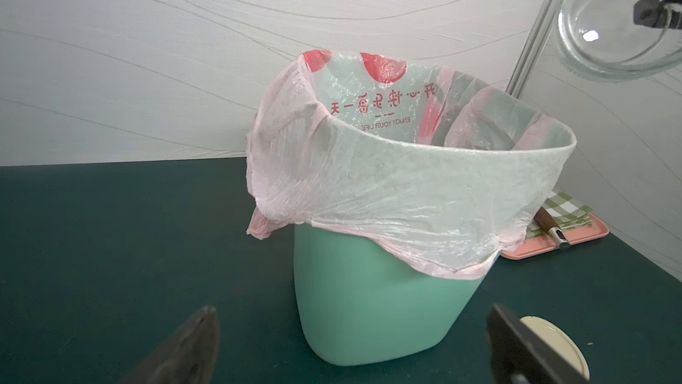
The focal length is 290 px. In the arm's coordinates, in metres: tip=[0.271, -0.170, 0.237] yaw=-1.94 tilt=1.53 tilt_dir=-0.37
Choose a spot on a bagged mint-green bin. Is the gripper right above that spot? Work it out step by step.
Bagged mint-green bin: pixel (381, 316)
Spot straight below the gripper: below the picture
Error right in the picture ~ 0.049 m
Error up in the picture ~ 0.096 m
Picture right, in the arm's axes = (cos(yaw), sin(yaw)) = (cos(-1.94), sin(-1.94)) = (-0.361, -0.933)
Picture up, in the arm's axes = (-sin(yaw), cos(yaw)) = (0.933, -0.361)
Move = error right * picture right + error up * picture up = 0.049 * (-0.361, -0.933) + 0.096 * (0.933, -0.361) = (0.072, -0.080) m
New position = tip + move = (0.271, -0.170) + (0.072, -0.080) = (0.343, -0.250) m
Distance to move = sqrt(0.072**2 + (-0.080)**2) = 0.108 m
Lined up (within 0.02 m)? 0.108 >= 0.02, so no
